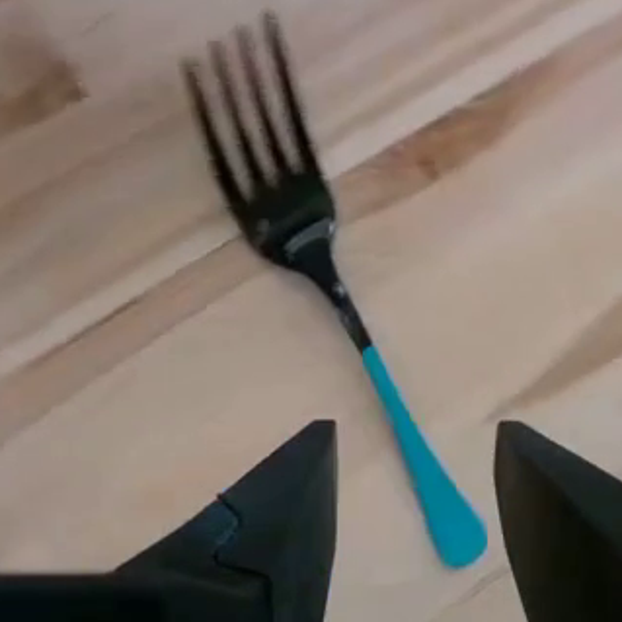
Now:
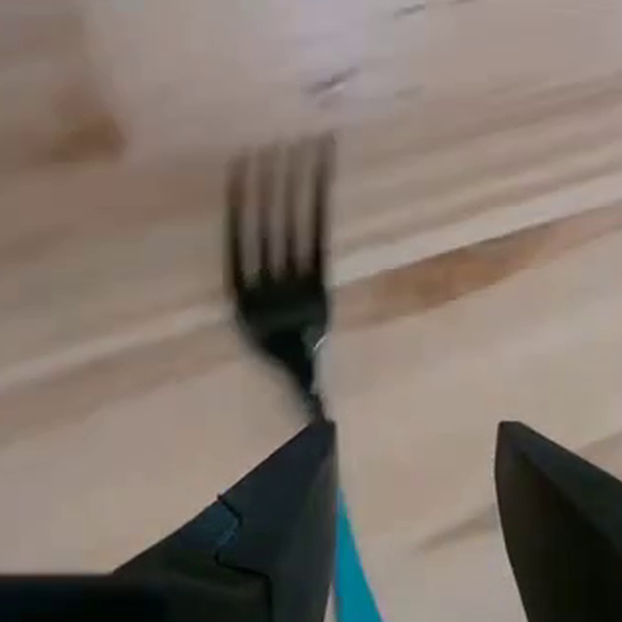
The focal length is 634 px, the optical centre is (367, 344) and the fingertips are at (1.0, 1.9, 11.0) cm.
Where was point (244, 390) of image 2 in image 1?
[272, 303]
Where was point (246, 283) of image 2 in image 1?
[244, 196]
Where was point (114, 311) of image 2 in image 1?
[122, 252]
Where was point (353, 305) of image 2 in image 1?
[358, 192]
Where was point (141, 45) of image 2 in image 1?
out of view
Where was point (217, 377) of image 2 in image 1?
[242, 296]
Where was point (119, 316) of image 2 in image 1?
[130, 256]
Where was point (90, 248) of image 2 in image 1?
[80, 197]
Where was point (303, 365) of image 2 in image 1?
[323, 266]
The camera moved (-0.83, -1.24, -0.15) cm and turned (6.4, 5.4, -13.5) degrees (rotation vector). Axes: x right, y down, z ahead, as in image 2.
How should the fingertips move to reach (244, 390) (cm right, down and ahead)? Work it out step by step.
Same point in image 1: (272, 303)
Lens distortion: small
With the camera's turn undone = (272, 303) rotated by (-6.4, -5.4, 13.5) degrees = (215, 345)
Disparity in y = 345 - 390 = -45 px
Pixels from centre = 345 - 344 = 1 px
Depth = (focal length * move down - pixels from centre * move ahead) / disparity = (634 * (-1.24) - 1 * (-0.15)) / (-45) = (-786.16 - (-0.15)) / (-45) = -786.01 / (-45) = 17.5 cm
Right of the camera = (x - centre x) * depth / focal length = (244 - 367) * 17.5 / 634 = -3.4 cm
Down from the camera = (y - centre y) * depth / focal length = (390 - 344) * 17.5 / 634 = 1.3 cm
From the fingertips = (right, down, depth) - fingertips = (-3.4, 1.3, 17.5) - (1.0, 1.9, 11.0) = (-4.4, -0.6, 6.5) cm
Between the fingers? no
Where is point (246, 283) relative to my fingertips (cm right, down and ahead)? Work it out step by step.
Same point in image 1: (244, 196)
Lens distortion: small
With the camera's turn undone = (244, 196) rotated by (-6.4, -5.4, 13.5) degrees = (215, 235)
Disparity in y = 235 - 283 = -48 px
Pixels from centre = 235 - 344 = -109 px
Depth = (focal length * move down - pixels from centre * move ahead) / disparity = (634 * (-1.24) - (-109) * (-0.15)) / (-48) = (-786.16 - 16.35) / (-48) = -802.51 / (-48) = 16.7 cm
Right of the camera = (x - centre x) * depth / focal length = (246 - 367) * 16.7 / 634 = -3.2 cm
Down from the camera = (y - centre y) * depth / focal length = (283 - 344) * 16.7 / 634 = -1.6 cm
From the fingertips = (right, down, depth) - fingertips = (-3.2, -1.6, 16.7) - (1.0, 1.9, 11.0) = (-4.2, -3.5, 5.7) cm
Between the fingers? no
